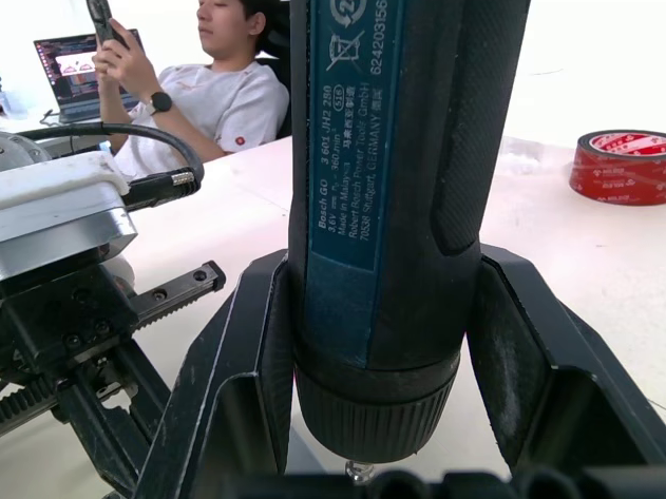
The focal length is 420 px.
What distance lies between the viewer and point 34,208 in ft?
0.36

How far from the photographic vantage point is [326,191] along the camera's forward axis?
0.07m

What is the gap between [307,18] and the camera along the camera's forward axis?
0.194 ft

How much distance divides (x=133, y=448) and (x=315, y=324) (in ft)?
0.30

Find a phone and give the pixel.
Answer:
(102, 17)

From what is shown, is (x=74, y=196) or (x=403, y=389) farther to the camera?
(x=74, y=196)

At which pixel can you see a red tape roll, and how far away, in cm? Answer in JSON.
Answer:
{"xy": [621, 165], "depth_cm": 42.1}

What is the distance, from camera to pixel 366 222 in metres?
0.07

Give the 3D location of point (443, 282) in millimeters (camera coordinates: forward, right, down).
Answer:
(70, 19, 6)

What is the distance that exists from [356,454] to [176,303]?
0.11 meters

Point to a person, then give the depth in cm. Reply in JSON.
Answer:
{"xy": [210, 87], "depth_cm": 96.7}

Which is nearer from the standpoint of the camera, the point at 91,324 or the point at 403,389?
the point at 403,389

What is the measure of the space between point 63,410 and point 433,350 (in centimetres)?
12.6

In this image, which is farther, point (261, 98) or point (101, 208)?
point (261, 98)

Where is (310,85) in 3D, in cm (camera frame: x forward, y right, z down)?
(6.2, -0.3, -2.4)

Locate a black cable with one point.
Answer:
[122,129]

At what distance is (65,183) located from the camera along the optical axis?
11.4 cm

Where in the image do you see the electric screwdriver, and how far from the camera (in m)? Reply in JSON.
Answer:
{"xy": [391, 196], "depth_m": 0.062}

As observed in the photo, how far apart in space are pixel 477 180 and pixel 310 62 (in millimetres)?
31

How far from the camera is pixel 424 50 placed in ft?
0.18

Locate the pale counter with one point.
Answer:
(585, 271)

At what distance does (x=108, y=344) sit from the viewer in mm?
144

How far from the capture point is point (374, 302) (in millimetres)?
71
